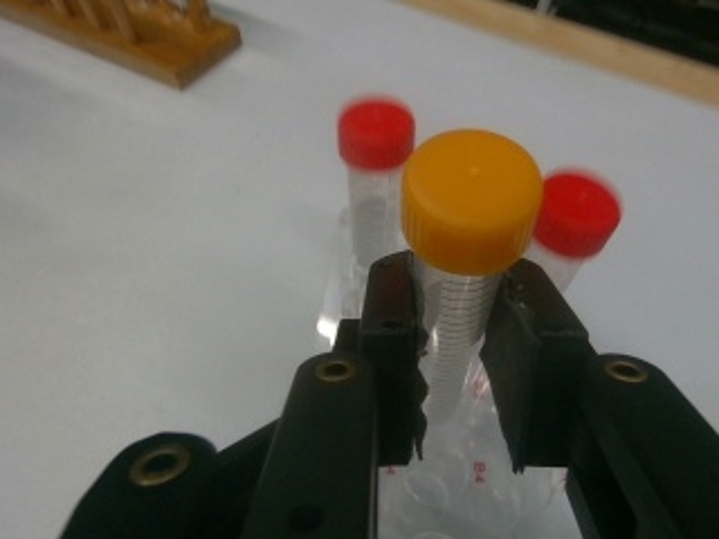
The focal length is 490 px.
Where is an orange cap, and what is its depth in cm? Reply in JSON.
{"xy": [472, 185], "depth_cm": 5.7}
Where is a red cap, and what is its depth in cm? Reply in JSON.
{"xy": [578, 218], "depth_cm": 11.2}
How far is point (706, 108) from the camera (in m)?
0.361
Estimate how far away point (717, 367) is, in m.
0.236
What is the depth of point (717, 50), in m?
1.613
